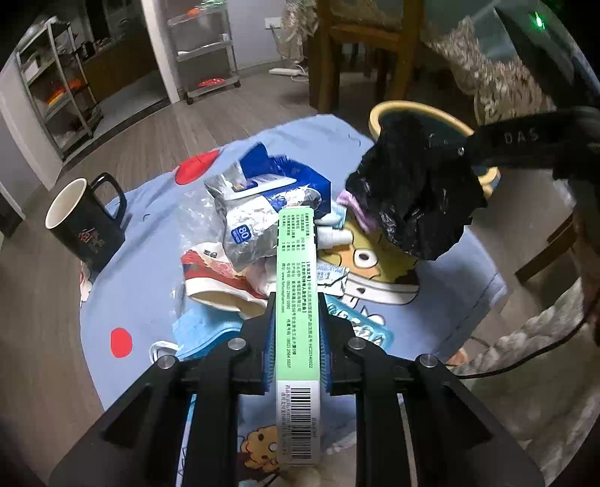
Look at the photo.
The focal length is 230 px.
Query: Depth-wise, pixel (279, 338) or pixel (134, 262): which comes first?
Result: pixel (279, 338)
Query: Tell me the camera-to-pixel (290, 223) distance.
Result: 113mm
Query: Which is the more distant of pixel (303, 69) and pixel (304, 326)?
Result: pixel (303, 69)
